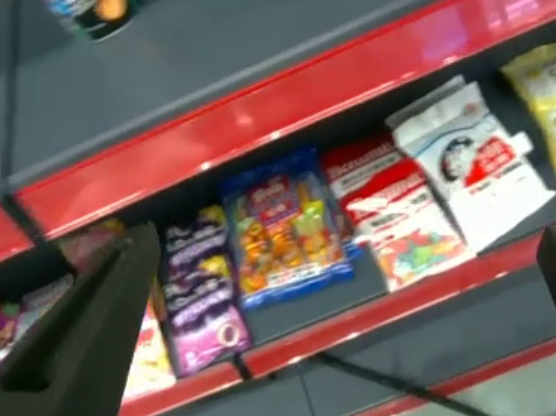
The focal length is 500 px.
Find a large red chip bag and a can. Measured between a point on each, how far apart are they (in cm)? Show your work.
Large red chip bag: at (377, 179), depth ≈ 71.9 cm
Can: at (90, 20), depth ≈ 39.1 cm
Difference in the image plane ≈ 27.9 cm
Depth difference = 71.9 - 39.1 = 32.8 cm
Straight-line distance = √(difference in the image plane² + depth difference²) = √(27.9² + 32.8²) = 43.1 cm
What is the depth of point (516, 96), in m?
0.77
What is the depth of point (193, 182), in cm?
79.2
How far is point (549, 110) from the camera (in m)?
0.73
